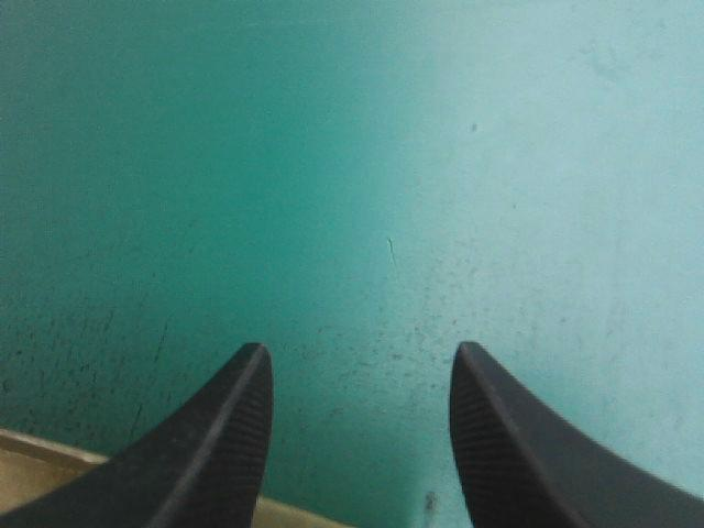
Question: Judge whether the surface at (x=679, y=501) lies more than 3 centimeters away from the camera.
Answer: Yes

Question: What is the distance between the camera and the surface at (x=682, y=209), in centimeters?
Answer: 29.1 centimeters, roughly.

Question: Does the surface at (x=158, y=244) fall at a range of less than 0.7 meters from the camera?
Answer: Yes

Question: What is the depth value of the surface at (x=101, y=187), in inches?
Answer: That's 16.5 inches.

